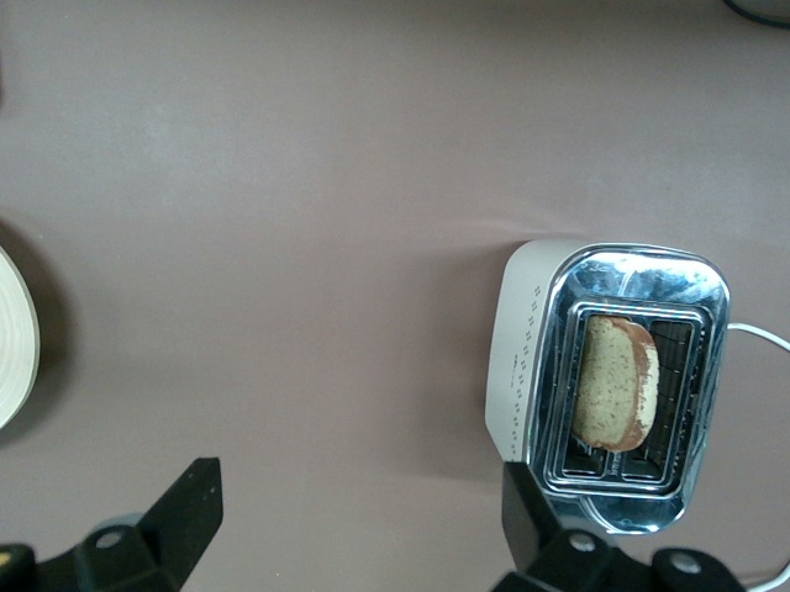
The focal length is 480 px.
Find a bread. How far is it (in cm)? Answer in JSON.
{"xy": [619, 373], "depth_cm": 36.3}
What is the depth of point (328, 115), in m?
0.524
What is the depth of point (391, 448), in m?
0.578
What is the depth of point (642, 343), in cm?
34.8
